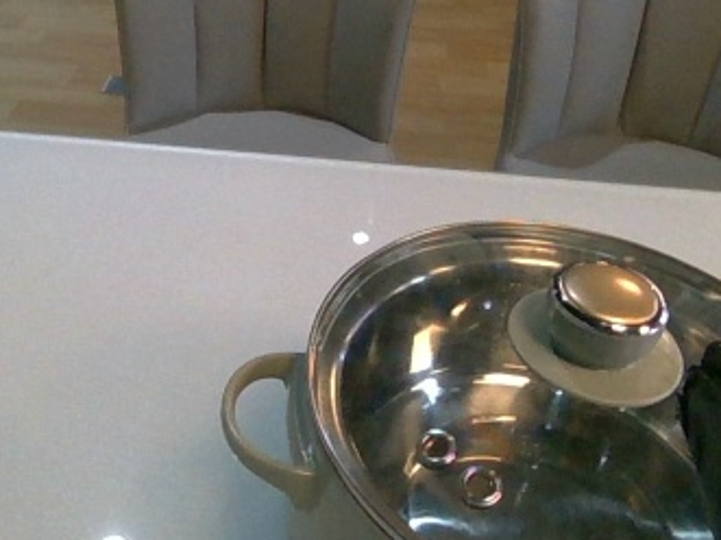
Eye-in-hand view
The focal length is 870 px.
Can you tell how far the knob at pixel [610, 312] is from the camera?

~14.2 inches

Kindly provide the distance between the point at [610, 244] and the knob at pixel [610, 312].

~5.4 inches

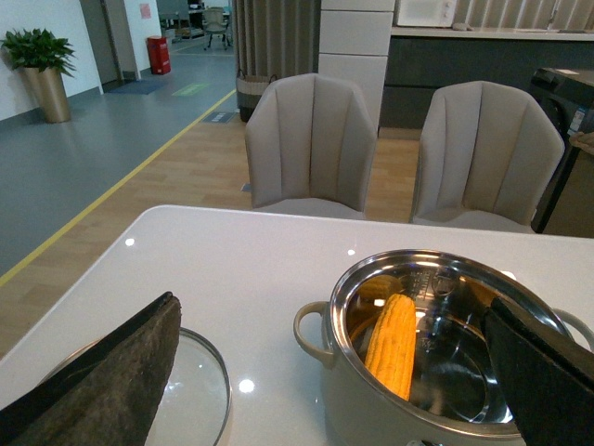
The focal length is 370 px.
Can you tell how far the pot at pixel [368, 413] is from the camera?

~13.1 inches

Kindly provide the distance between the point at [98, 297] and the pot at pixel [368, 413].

~19.1 inches

